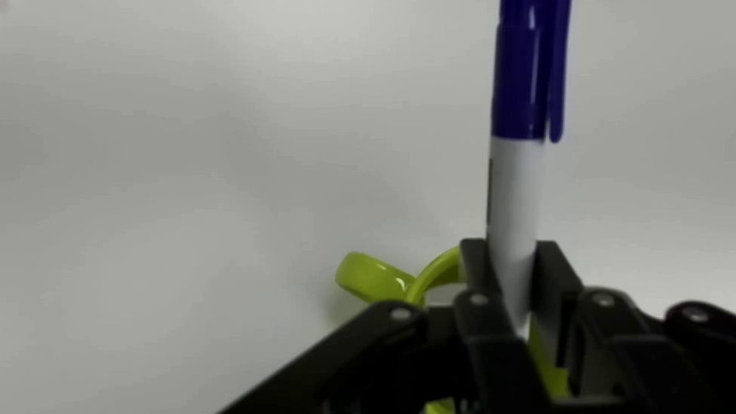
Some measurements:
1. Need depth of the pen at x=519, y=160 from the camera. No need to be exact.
around 14 cm
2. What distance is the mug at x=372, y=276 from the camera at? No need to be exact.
around 25 cm
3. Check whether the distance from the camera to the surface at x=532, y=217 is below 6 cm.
no
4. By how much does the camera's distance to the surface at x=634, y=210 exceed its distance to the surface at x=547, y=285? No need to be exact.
around 19 cm
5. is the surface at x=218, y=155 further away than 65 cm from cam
no
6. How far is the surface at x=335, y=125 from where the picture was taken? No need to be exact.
around 35 cm
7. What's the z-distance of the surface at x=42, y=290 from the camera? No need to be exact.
around 34 cm
